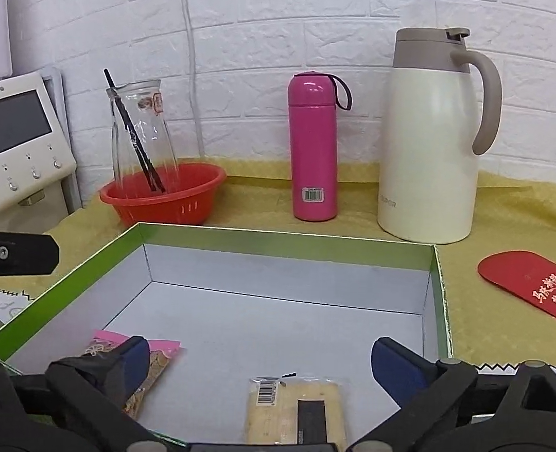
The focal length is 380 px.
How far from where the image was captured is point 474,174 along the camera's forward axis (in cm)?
42.4

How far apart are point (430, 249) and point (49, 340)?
1.012 ft

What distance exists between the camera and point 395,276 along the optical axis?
1.003 feet

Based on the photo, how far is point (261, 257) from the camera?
337mm

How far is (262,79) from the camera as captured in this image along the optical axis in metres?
0.553

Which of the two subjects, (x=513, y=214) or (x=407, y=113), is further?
(x=513, y=214)

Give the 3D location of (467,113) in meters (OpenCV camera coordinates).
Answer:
(0.218, -0.131, 0.391)

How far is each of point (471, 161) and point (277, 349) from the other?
12.36 inches

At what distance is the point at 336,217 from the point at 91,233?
1.184 feet

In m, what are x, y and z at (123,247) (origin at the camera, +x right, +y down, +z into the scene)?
(-0.147, 0.019, 0.345)

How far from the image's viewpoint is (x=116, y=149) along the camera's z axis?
0.499m

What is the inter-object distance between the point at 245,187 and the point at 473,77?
38.2 centimetres

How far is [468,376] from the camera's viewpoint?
0.080 m

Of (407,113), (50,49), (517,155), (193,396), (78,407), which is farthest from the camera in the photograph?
(50,49)

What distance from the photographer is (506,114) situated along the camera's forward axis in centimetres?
46.9

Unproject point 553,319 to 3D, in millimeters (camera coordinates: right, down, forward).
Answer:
(261, 83, 285)

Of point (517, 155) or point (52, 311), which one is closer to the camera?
point (52, 311)

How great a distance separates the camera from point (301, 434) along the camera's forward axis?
200 millimetres

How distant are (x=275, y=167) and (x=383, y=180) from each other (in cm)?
18.2

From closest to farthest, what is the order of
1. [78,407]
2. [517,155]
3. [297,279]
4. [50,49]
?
[78,407] → [297,279] → [517,155] → [50,49]

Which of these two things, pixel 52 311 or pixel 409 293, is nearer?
pixel 52 311

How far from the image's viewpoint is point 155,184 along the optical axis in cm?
53.0

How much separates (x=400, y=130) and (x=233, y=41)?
11.40 inches
